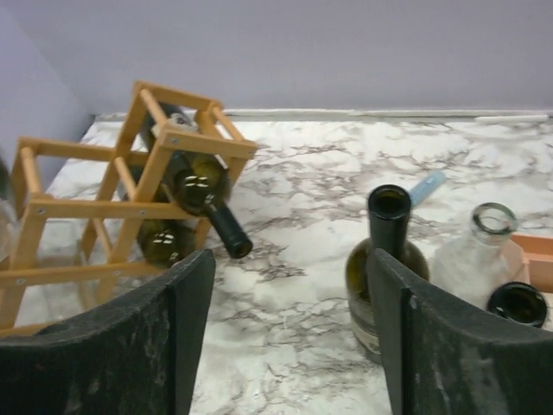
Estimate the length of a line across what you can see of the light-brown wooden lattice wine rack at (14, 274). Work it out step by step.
Real span ≈ 19.0 cm
Edges: (62, 142), (126, 275)
Span in pixels = sqrt((126 - 62)^2 + (275 - 142)^2) = 148 px
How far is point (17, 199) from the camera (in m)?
0.460
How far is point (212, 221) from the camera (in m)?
0.431
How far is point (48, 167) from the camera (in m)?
0.782
